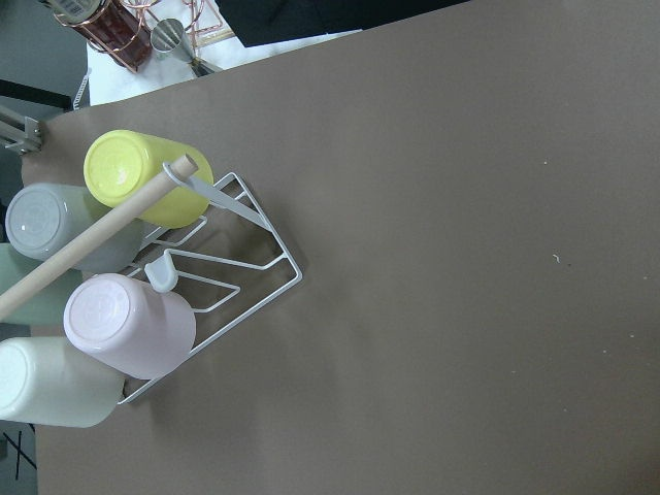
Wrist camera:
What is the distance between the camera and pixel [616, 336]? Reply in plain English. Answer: Looks like 39.5 cm.
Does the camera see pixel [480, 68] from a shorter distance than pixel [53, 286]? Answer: no
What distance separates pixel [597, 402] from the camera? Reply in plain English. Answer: Close to 39.0 cm.
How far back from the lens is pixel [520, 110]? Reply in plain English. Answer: Looks like 44.1 cm.
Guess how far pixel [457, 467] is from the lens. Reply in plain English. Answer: About 40.7 cm from the camera.
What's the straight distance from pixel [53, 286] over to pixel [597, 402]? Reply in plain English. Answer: They're about 45.5 cm apart.
